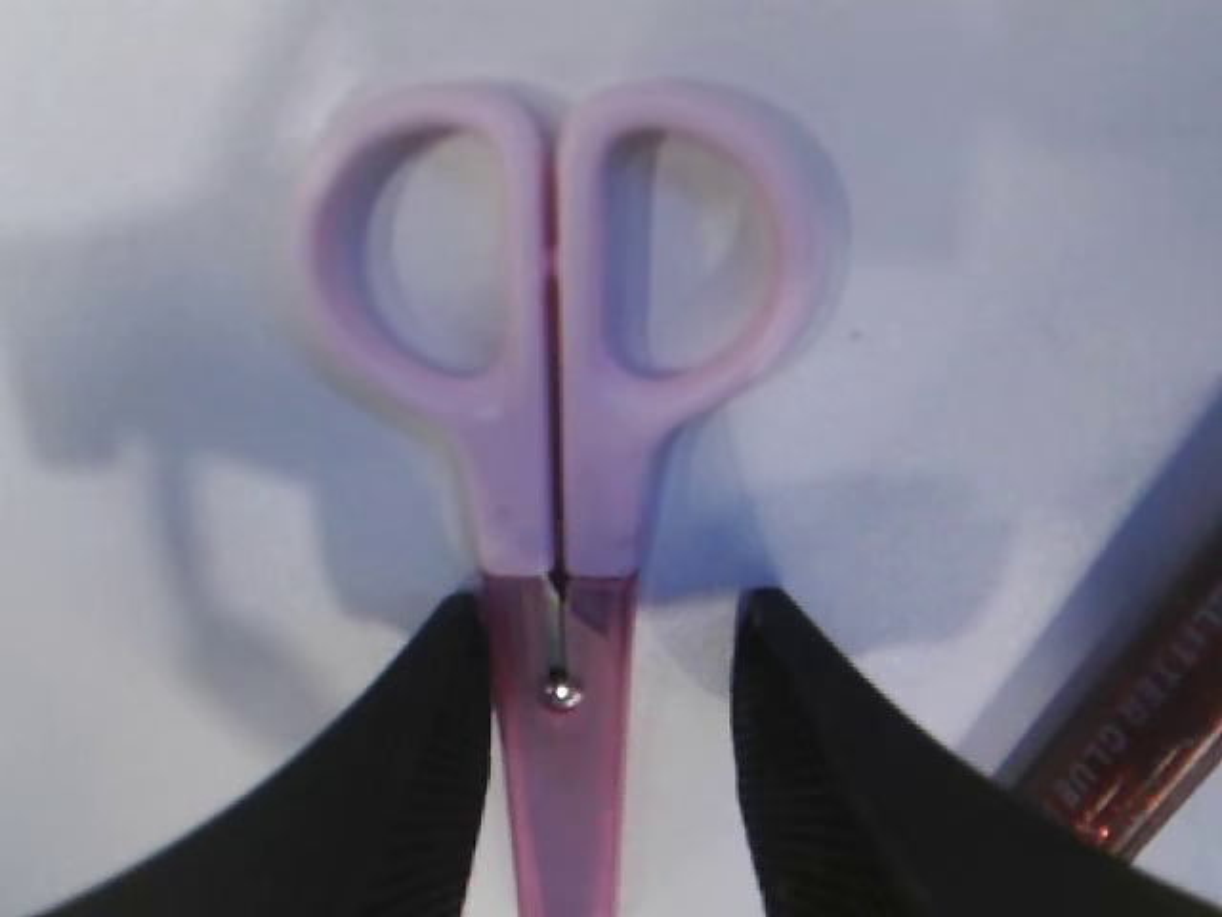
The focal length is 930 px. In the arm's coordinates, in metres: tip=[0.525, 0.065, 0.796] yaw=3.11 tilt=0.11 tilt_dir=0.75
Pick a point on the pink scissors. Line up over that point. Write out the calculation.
Pink scissors: at (564, 480)
Spot straight below the gripper: (605, 619)
Gap right in the image: about -0.005 m
Gap up in the image: about 0.023 m
Image right, in the arm's axes = (cos(yaw), sin(yaw)) = (cos(3.11), sin(3.11)) = (-1.000, 0.032)
Image up, in the arm's axes = (-sin(yaw), cos(yaw)) = (-0.032, -1.000)
Move = gap right * image right + gap up * image up = -0.005 * (-1.000, 0.032) + 0.023 * (-0.032, -1.000) = (0.004, -0.023) m
Goal = tip + move = (0.525, 0.065) + (0.004, -0.023) = (0.529, 0.042) m
Length of the move = sqrt(0.004^2 + (-0.023)^2) = 0.023 m
Already lined up (within 0.02 m)? 0.023 >= 0.02, so no
